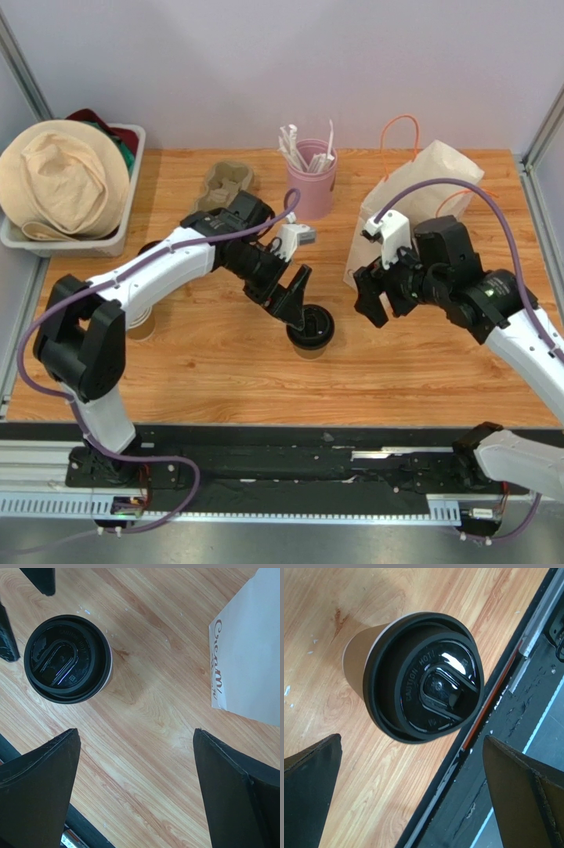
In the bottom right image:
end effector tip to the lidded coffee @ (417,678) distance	3.8 cm
